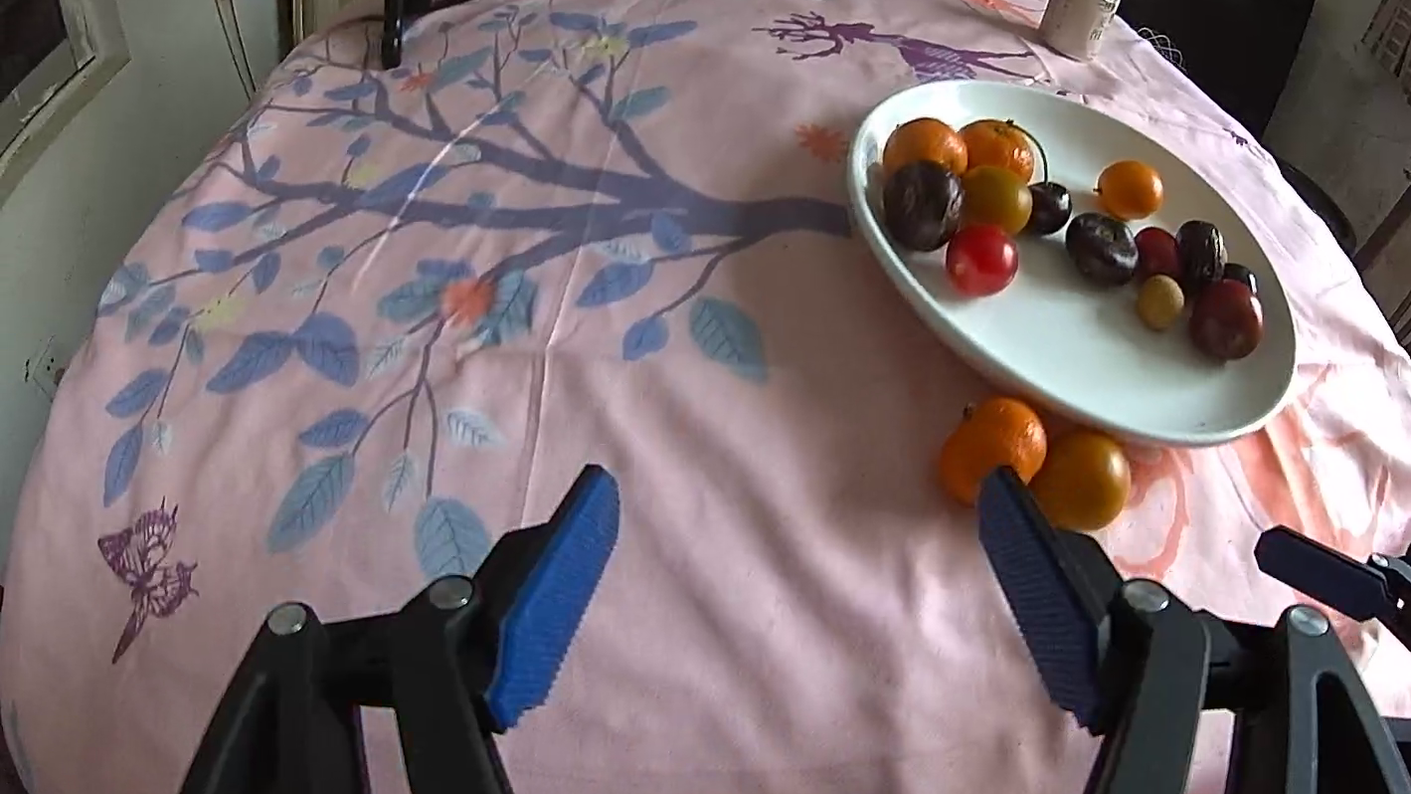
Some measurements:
What's the distance between the smooth orange fruit near 1002,433 and the wrinkled dark purple round fruit near 920,194 (centimetres)? Use a full sentence. The segment joining the smooth orange fruit near 1002,433 and the wrinkled dark purple round fruit near 920,194 has a length of 11.1 centimeters.
distance from camera to the white plate (centimetres)? Use a full sentence. The estimated depth of the white plate from the camera is 25.2 centimeters.
Any idea how wide the wrinkled dark purple round fruit near 920,194 is (centimetres)? Use a full sentence. The wrinkled dark purple round fruit near 920,194 is approximately 3.5 centimeters in width.
